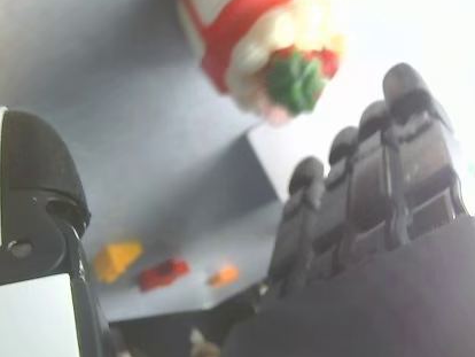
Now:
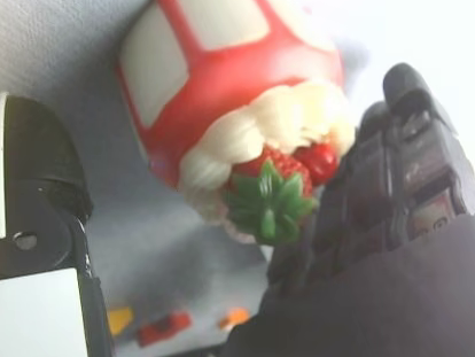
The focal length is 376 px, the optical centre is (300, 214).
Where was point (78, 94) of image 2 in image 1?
[143, 9]
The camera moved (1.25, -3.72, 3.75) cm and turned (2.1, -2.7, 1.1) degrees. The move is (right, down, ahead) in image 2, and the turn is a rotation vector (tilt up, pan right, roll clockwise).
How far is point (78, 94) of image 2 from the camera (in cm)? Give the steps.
In image 1: (143, 9)
Lens distortion: small
Corrected for the turn = (143, 9) rotated by (-2.1, 2.7, -1.1) degrees = (163, 33)
Shift in x = 163 − 78 = 85 px
Pixels from centre = 163 − 300 = -137 px
Depth = (focal length × move right − pixels from centre × move ahead) ÷ shift = (376 × 1.25 − (-137) × 3.75) ÷ 85 = (470 − (-513.75)) ÷ 85 = 983.75 ÷ 85 = 11.6 cm
